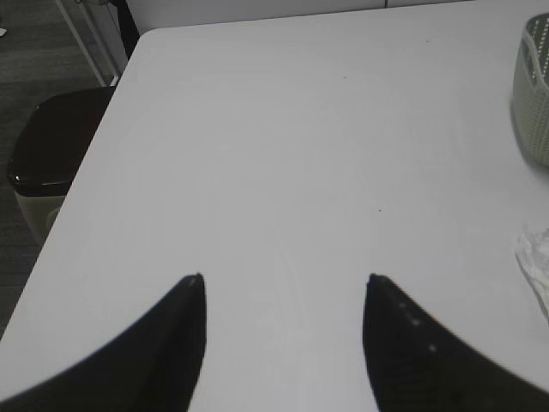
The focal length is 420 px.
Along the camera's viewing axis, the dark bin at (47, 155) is 75 centimetres out.
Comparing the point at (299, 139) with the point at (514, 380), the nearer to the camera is the point at (514, 380).
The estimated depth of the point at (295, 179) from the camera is 44 centimetres.
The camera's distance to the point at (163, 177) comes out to 45 centimetres.
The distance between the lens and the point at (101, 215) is 42 centimetres.
